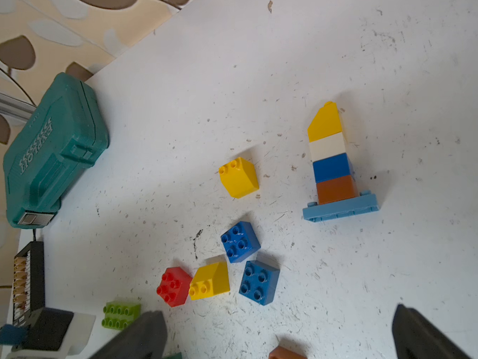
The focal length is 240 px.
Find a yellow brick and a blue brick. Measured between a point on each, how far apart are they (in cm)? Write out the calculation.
Yellow brick: pixel (209, 284), depth ≈ 25.3 cm
Blue brick: pixel (239, 240), depth ≈ 25.3 cm
Difference in the image plane ≈ 5.5 cm
Depth difference = 25.3 − 25.3 = 0.0 cm
Distance = √(difference in the image plane² + depth difference²) = √(5.5² + 0.0²) = 5.5 cm
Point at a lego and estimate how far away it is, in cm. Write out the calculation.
Pixel: (237, 172)
Edge pixels: (231, 161), (247, 194)
Apparent size = √((247 − 231)² + (194 − 161)²) = 37 px
True size ≈ 4.0 cm
Distance = focal length × true size / apparent size = 240 × 4.0 / 37 = 25.9 cm
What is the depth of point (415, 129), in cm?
22.3
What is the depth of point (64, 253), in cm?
43.7
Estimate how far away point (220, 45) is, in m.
0.367
